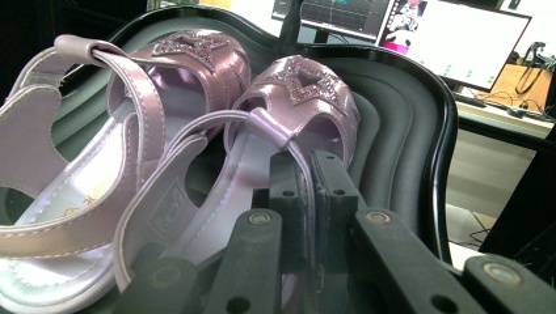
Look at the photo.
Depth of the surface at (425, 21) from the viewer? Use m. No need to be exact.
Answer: About 1.39 meters.
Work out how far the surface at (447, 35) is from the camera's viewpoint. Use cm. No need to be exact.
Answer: Roughly 138 centimeters.
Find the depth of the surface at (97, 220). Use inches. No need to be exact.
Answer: 3 inches, roughly.
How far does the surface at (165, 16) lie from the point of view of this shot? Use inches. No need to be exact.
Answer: Maybe 11 inches.
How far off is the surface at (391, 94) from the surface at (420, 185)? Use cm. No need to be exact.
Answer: Straight line: 8 centimeters.
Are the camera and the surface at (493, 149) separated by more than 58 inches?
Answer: no
